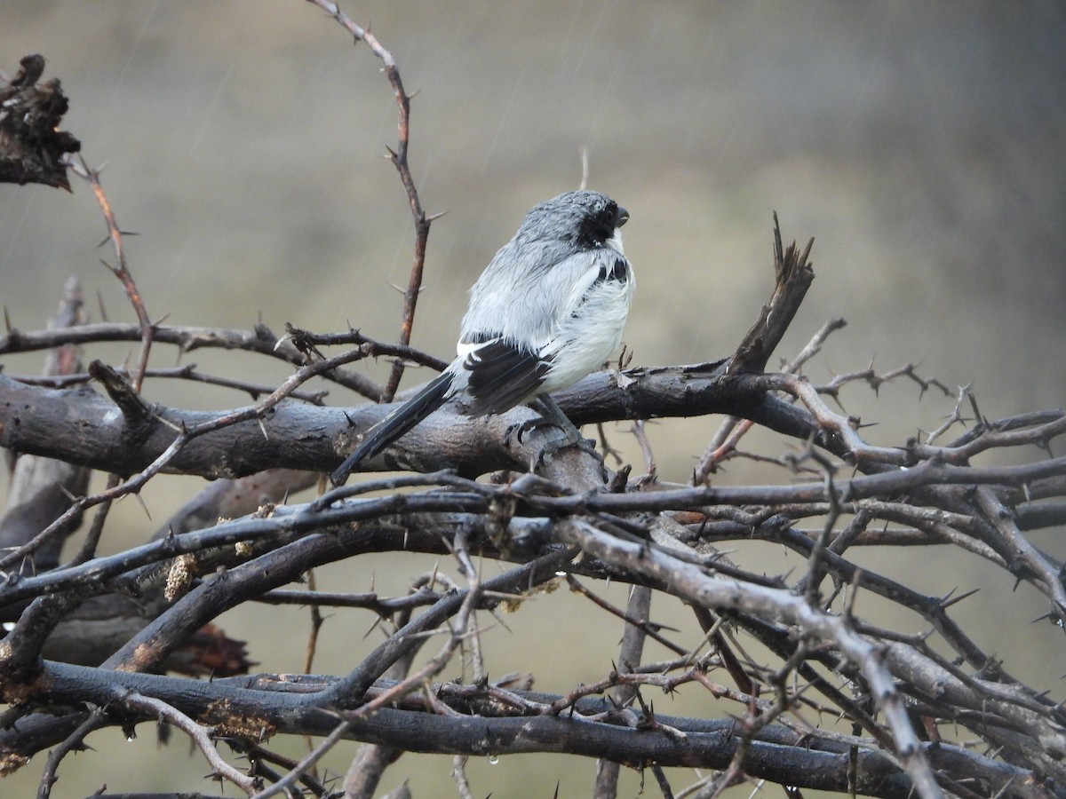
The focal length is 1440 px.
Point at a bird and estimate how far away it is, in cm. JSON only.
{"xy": [531, 320], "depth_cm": 65.4}
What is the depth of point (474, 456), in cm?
61.4
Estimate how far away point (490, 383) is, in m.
0.599
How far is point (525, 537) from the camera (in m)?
0.448
